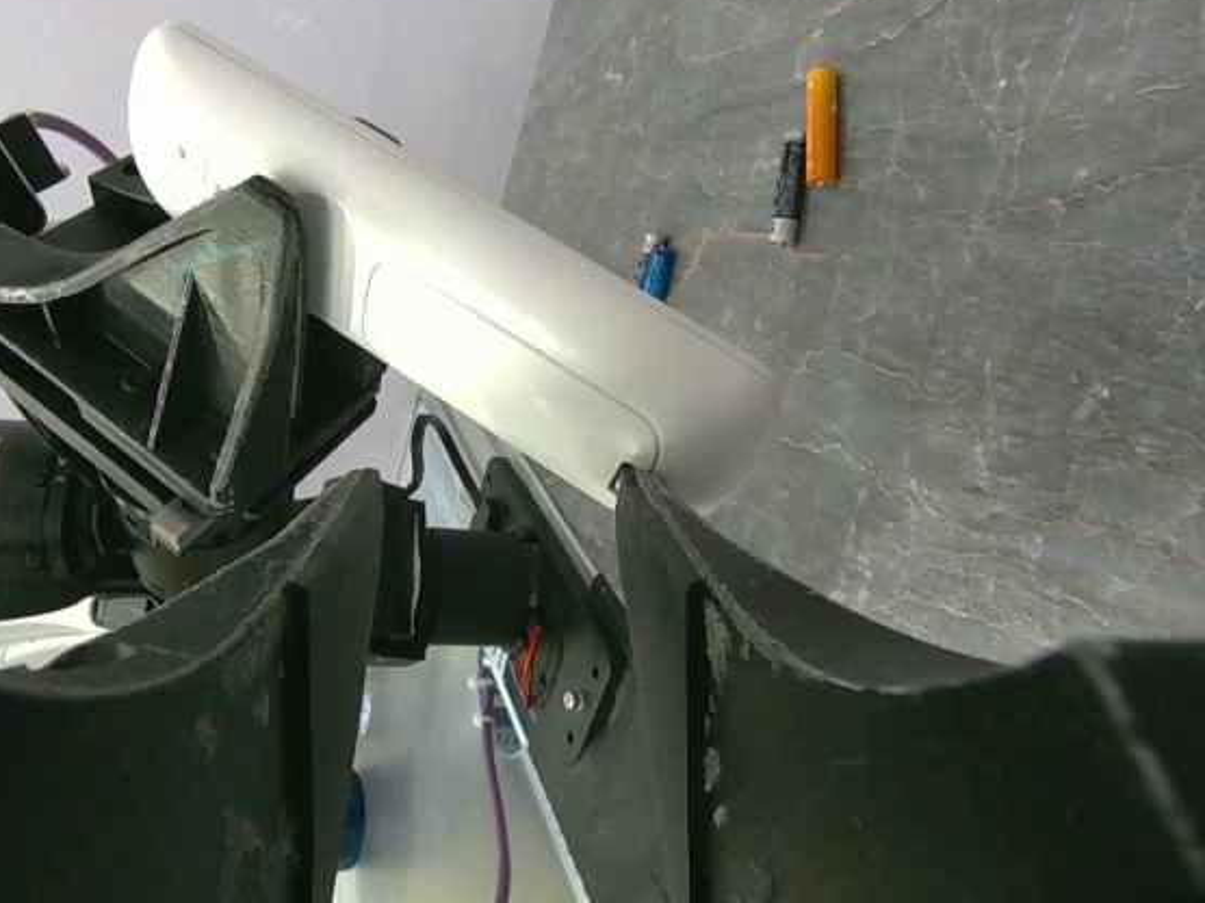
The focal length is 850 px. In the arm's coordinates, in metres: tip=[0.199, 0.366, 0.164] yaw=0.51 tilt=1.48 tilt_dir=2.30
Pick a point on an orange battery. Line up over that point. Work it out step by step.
Orange battery: at (822, 85)
Going straight down, the gripper lands at: (1074, 559)
Error right in the image ≈ -0.029 m
Error up in the image ≈ 0.176 m
Image right, in the arm's axes = (cos(yaw), sin(yaw)) = (cos(0.51), sin(0.51)) = (0.873, 0.488)
Image up, in the arm's axes = (-sin(yaw), cos(yaw)) = (-0.488, 0.873)
Move = error right × image right + error up × image up = -0.029 × (0.873, 0.488) + 0.176 × (-0.488, 0.873) = (-0.111, 0.139) m
Target = tip + move = (0.199, 0.366) + (-0.111, 0.139) = (0.088, 0.505) m
Distance to move = √((-0.111)² + 0.139²) = 0.178 m
Lined up already (within 0.02 m)? 0.178 ≥ 0.02, so no
